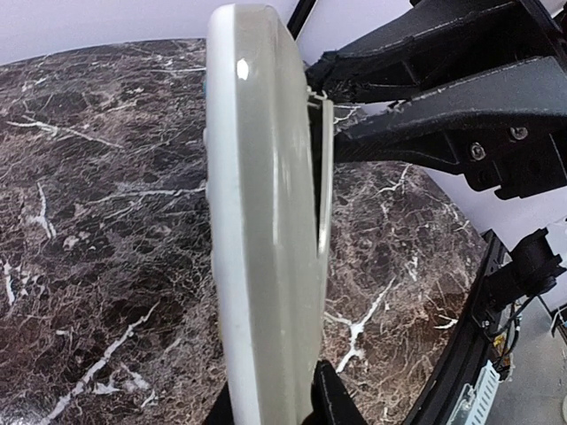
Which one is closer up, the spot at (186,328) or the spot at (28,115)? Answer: The spot at (186,328).
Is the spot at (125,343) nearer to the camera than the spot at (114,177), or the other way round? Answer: The spot at (125,343).
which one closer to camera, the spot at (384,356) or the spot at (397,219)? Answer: The spot at (384,356).
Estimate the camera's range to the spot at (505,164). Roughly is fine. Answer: 10 cm.
